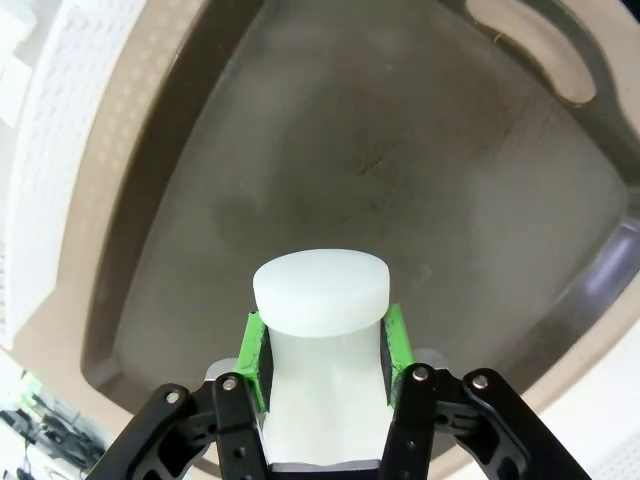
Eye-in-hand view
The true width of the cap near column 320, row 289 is 0.050 meters.
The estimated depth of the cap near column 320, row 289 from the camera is 0.125 meters.
